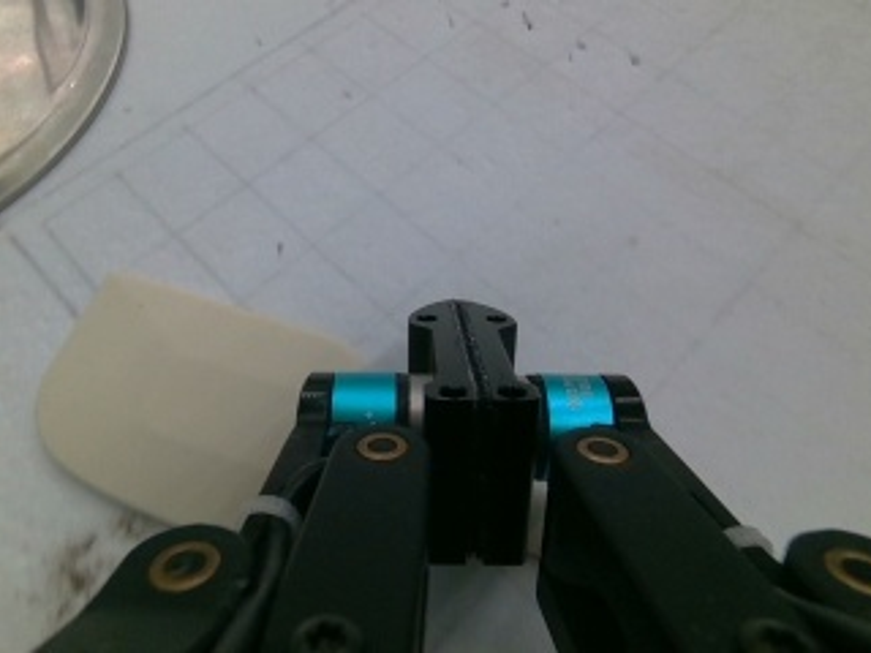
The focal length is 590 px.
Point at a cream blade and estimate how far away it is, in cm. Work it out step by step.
Location: (167, 395)
Endpoints: (137, 510), (238, 308)
Size in the image = sqrt((238 - 137)^2 + (510 - 308)^2) = 226 px
Actual size: about 4.2 cm
Depth = focal length * actual size / size in the image = 590 * 4.2 / 226 = 11.0 cm
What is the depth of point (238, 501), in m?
0.104
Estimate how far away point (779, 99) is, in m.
0.147
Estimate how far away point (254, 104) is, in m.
0.146
